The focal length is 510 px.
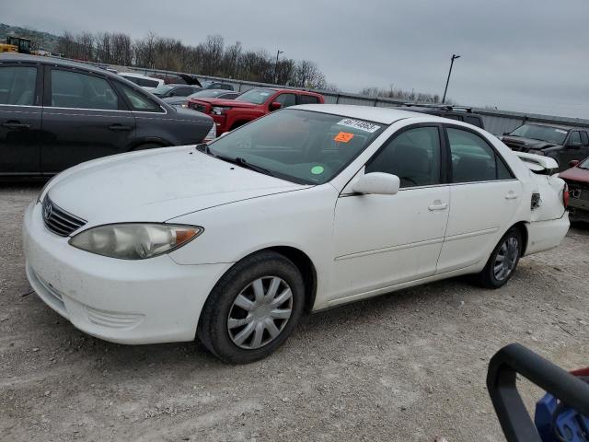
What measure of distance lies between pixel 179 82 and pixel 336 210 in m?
28.7

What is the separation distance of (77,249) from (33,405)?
2.61ft

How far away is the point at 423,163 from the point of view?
3873 millimetres

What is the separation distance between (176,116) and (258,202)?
13.8 ft

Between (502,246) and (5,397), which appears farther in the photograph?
(502,246)

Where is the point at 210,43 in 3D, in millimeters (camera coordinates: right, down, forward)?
(-12369, -26023, 74375)

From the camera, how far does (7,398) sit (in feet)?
8.26

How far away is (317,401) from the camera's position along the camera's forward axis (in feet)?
9.25

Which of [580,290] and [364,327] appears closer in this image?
[364,327]

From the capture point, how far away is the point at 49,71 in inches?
230

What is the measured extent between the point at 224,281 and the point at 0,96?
4.42 m

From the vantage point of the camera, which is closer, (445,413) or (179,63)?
(445,413)

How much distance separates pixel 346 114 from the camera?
13.3 feet

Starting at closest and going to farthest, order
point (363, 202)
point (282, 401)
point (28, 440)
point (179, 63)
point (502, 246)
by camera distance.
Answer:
1. point (28, 440)
2. point (282, 401)
3. point (363, 202)
4. point (502, 246)
5. point (179, 63)

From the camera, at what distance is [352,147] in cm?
354

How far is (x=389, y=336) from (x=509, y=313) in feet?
4.61

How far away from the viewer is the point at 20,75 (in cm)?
574

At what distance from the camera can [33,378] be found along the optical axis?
2.69 m

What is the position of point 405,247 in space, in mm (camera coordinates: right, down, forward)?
(802, 190, 3662)

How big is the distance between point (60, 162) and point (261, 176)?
12.1ft

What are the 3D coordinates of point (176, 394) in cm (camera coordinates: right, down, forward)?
(-63, 93, 272)

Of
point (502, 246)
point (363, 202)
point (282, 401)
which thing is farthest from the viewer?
point (502, 246)

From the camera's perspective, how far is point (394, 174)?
3598 mm
